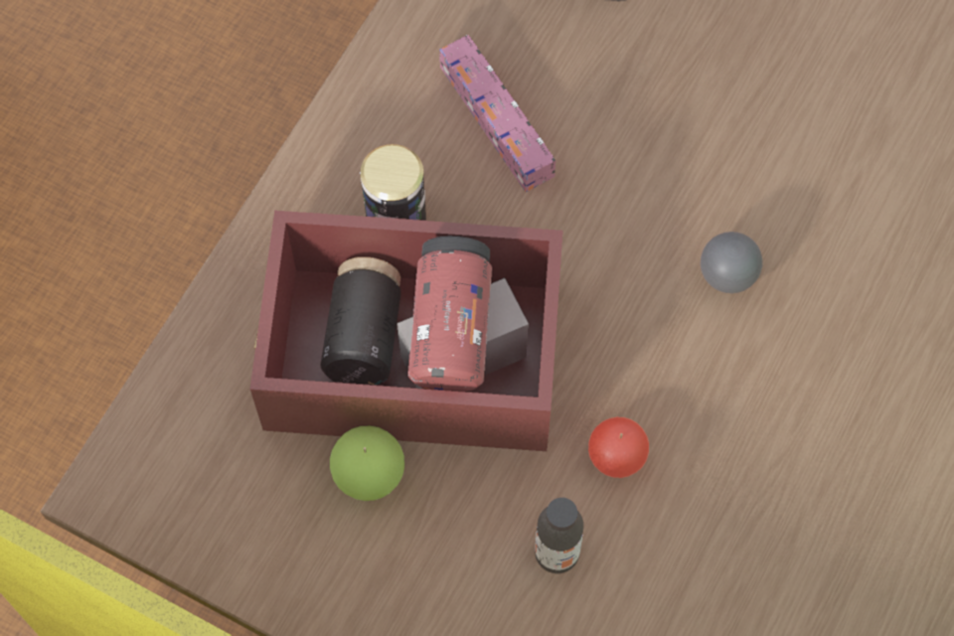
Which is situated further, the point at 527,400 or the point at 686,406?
the point at 686,406

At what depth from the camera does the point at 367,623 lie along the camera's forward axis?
6.182ft

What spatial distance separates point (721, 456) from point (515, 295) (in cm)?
28.3

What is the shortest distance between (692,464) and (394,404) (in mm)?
326

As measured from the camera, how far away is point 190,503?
1.936 metres

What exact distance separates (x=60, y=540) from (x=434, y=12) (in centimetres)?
114.6

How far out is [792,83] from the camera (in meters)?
2.135

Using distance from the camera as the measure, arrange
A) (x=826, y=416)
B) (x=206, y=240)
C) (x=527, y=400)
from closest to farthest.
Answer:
(x=527, y=400), (x=826, y=416), (x=206, y=240)

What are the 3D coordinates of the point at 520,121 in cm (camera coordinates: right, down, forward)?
(4.8, -21.8, 207.1)

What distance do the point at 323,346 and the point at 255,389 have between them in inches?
4.36

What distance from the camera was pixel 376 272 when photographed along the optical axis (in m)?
1.961

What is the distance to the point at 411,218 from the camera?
78.63 inches

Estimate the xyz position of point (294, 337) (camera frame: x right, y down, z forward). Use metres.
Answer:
(-0.196, 0.021, 2.008)

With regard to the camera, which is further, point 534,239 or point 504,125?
point 504,125

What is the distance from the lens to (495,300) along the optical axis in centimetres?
192.6

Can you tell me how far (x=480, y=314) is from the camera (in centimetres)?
186.2

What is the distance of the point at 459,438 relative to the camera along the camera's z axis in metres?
1.942

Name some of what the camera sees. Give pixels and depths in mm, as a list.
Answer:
- bottle (558, 536): 1807 mm
- ball (731, 262): 1975 mm
